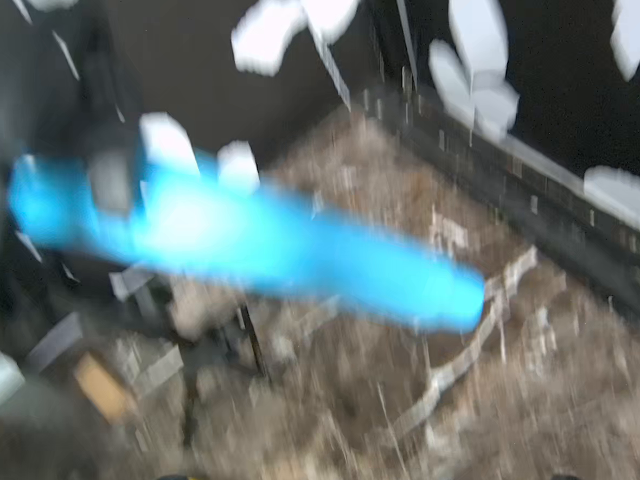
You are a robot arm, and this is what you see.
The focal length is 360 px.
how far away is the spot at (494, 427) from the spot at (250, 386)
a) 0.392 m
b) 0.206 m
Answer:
b) 0.206 m
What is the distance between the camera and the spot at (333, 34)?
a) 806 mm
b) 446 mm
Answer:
b) 446 mm
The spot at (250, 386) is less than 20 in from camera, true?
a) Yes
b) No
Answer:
a) Yes
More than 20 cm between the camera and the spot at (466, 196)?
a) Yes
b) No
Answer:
a) Yes
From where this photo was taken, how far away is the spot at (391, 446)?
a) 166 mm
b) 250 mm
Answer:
b) 250 mm
